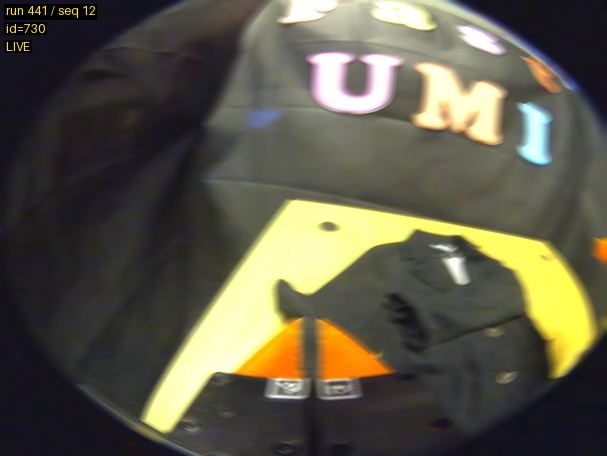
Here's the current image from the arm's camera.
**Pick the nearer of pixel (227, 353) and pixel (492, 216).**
Pixel (227, 353).

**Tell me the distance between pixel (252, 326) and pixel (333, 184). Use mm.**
630 millimeters.

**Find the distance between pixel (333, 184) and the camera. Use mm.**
746 millimeters.

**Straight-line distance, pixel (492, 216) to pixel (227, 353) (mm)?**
902 millimeters.

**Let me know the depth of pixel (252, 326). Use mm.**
235 millimeters.

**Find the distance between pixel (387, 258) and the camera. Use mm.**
360 millimeters.

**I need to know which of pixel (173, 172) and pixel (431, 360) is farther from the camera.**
Pixel (173, 172).

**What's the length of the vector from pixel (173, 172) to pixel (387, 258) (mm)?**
661 millimeters.

